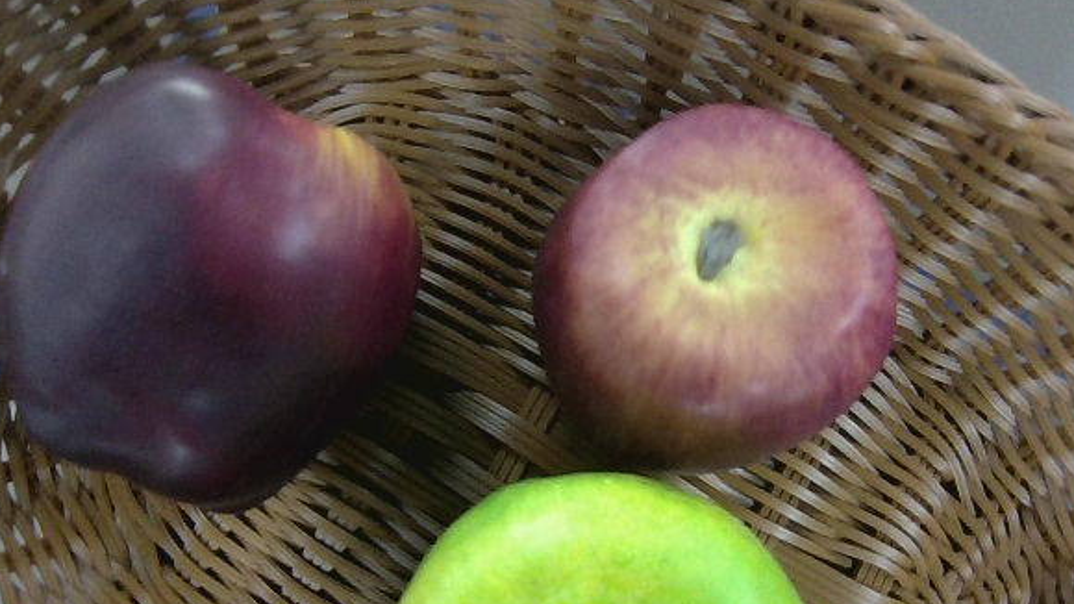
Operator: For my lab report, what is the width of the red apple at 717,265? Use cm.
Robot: I'd say 6.9 centimeters.
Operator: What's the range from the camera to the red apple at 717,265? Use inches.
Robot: About 6.1 inches.
